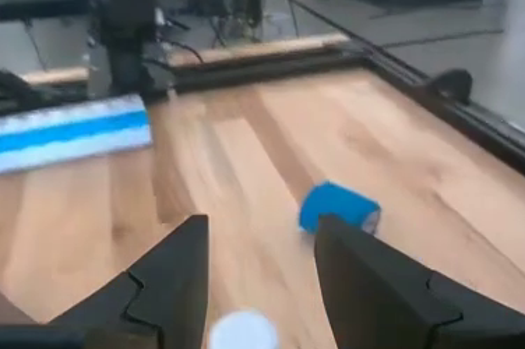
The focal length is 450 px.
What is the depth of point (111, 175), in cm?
49.0
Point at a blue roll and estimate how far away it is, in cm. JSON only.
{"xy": [334, 200], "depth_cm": 37.4}
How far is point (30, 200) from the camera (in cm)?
45.8
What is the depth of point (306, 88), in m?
0.661
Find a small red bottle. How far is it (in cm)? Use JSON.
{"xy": [243, 344], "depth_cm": 18.6}
